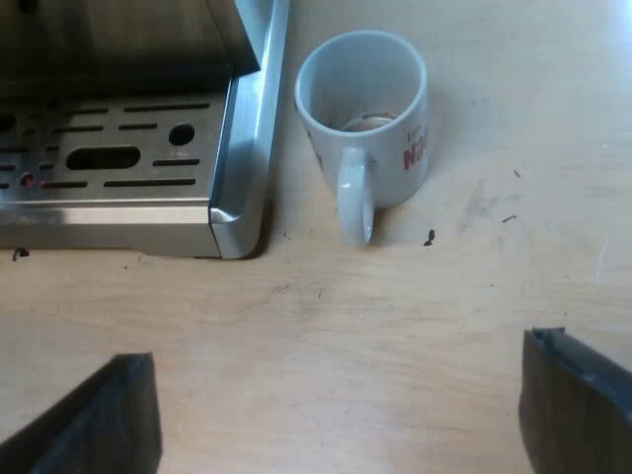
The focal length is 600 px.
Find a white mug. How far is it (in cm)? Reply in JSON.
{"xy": [360, 93], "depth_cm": 43.4}
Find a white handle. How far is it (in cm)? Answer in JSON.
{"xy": [354, 187], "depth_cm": 35.9}
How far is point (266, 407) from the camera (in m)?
0.39
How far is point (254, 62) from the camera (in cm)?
43.9
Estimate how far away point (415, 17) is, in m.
0.51
